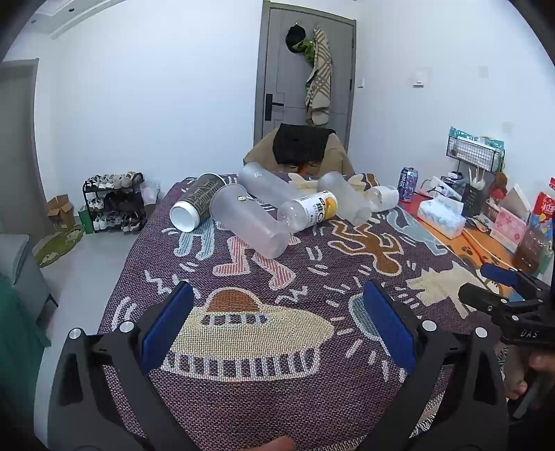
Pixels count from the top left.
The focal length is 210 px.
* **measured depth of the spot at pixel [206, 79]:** 1410 mm
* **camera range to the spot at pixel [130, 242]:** 1523 mm
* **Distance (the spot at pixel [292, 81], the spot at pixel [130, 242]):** 1969 mm
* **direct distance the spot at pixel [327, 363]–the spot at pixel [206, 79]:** 1919 mm
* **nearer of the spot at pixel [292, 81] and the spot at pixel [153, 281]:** the spot at pixel [153, 281]
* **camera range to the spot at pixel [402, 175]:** 630 mm
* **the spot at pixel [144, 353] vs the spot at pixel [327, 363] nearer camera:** the spot at pixel [144, 353]
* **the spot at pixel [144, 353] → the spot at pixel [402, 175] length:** 773 mm
